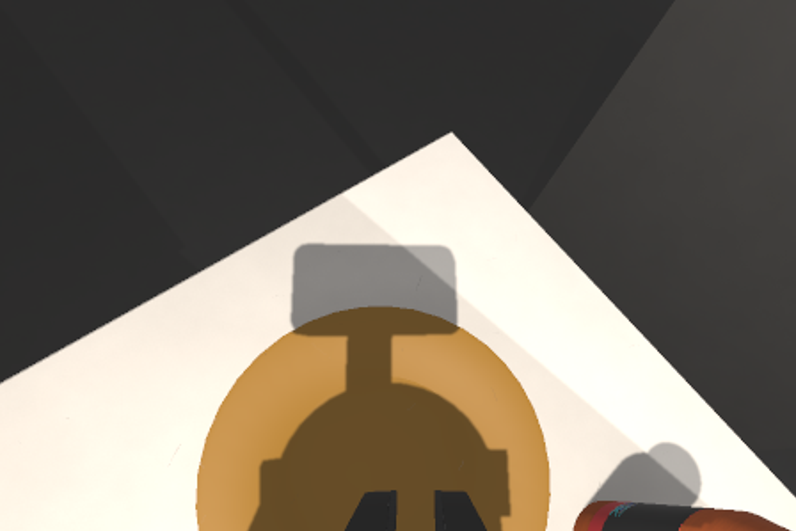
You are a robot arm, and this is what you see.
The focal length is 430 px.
* **fingertip aim correction toward the surface at <274, 505> (cm; positive means right and down):** -6.8, 7.2
* **the plate @ <352, 439> forward distance from tips along the gripper's pointing direction (cm):** 11.0
* **hand lateral shift for the plate @ <352, 439> (cm; use signs: + is right):** -3.3
* **axial distance tip to the surface at <274, 505> (cm):** 8.4
